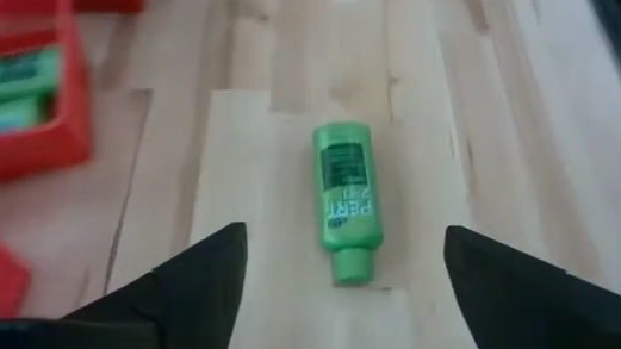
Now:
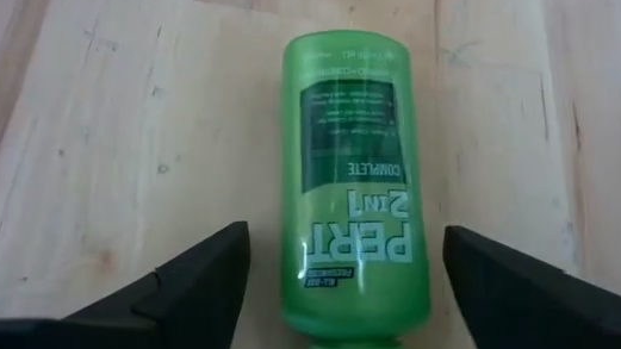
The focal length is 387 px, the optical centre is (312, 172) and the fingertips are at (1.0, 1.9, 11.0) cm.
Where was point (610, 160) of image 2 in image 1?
[490, 164]
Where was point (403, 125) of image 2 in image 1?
[366, 160]
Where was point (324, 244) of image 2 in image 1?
[334, 210]
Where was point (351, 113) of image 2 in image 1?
[342, 158]
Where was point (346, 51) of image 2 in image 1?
[340, 132]
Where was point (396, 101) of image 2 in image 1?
[362, 150]
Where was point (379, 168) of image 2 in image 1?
[354, 179]
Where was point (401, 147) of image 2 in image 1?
[365, 169]
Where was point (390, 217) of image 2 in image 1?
[360, 198]
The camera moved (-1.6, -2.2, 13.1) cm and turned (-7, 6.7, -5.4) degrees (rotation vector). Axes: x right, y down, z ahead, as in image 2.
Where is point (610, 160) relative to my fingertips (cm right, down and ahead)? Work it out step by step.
In image 1: (490, 164)
Lens distortion: small
With the camera's turn undone = (490, 164) rotated by (7, -6.7, 5.4) degrees = (441, 132)
Parallax in x = 441 - 610 = -169 px
Pixels from centre = 441 - 312 = 129 px
Depth = (focal length * move right - pixels from centre * move ahead) / parallax = (387 * (-1.6) - 129 * 13.1) / (-169) = (-619.2 - 1689.9) / (-169) = -2309.1 / (-169) = 13.7 cm
Right of the camera ~ 10.7 cm
Down from the camera ~ -0.5 cm
Offset = (right, down, depth) - fingertips = (10.7, -0.5, 13.7) - (1.0, 1.9, 11.0) = (9.7, -2.4, 2.7) cm
Between the fingers? no
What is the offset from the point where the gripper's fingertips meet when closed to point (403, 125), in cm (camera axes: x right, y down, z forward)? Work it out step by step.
In image 1: (366, 160)
Lens distortion: small
With the camera's turn undone = (366, 160) rotated by (7, -6.7, 5.4) degrees = (324, 116)
Parallax in x = 324 - 403 = -79 px
Pixels from centre = 324 - 312 = 12 px
Depth = (focal length * move right - pixels from centre * move ahead) / parallax = (387 * (-1.6) - 12 * 13.1) / (-79) = (-619.2 - 157.2) / (-79) = -776.4 / (-79) = 9.8 cm
Right of the camera = (x - centre x) * depth / focal length = (403 - 312) * 9.8 / 387 = 2.3 cm
Down from the camera = (y - centre y) * depth / focal length = (125 - 172) * 9.8 / 387 = -1.2 cm
Offset = (right, down, depth) - fingertips = (2.3, -1.2, 9.8) - (1.0, 1.9, 11.0) = (1.3, -3.1, -1.2) cm
Between the fingers? no
